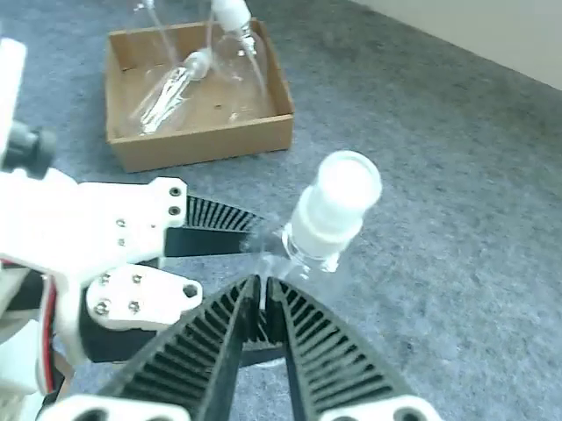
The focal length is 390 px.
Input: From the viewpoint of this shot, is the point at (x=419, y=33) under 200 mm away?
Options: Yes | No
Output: No
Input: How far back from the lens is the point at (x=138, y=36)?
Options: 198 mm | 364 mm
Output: 364 mm
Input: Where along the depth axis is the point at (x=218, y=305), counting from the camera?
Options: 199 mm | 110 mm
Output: 110 mm
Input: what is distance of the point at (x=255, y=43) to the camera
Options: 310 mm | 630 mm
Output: 310 mm
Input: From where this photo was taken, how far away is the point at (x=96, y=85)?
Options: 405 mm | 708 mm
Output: 405 mm
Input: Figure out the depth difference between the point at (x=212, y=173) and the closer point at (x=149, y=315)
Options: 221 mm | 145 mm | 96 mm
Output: 221 mm
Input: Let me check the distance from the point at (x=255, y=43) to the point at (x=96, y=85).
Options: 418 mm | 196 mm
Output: 196 mm
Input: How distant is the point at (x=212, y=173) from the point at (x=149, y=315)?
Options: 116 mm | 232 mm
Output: 232 mm
